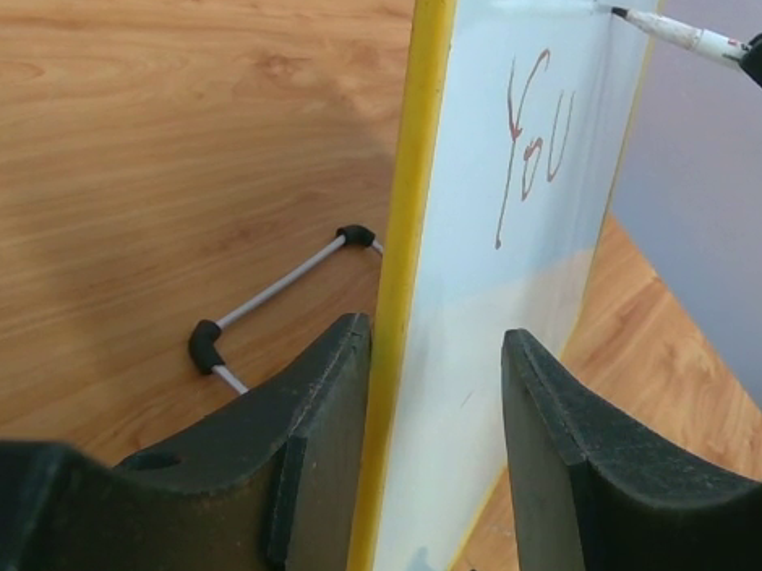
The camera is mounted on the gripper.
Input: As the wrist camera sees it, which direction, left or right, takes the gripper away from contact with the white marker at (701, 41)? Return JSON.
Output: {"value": "left"}
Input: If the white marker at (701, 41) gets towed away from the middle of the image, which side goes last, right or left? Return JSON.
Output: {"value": "left"}
